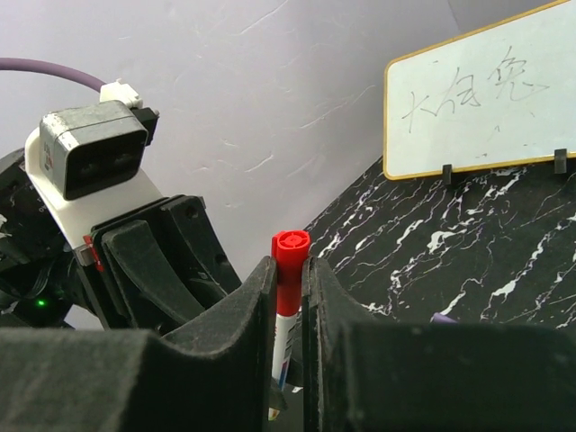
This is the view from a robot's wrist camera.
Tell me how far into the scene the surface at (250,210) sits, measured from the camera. around 734 millimeters
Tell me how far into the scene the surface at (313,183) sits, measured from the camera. around 757 millimeters
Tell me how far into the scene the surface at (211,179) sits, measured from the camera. around 688 millimeters
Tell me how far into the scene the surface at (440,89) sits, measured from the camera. around 588 millimeters
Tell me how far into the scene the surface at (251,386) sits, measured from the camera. around 66 millimeters
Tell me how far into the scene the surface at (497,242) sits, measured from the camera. around 468 millimeters
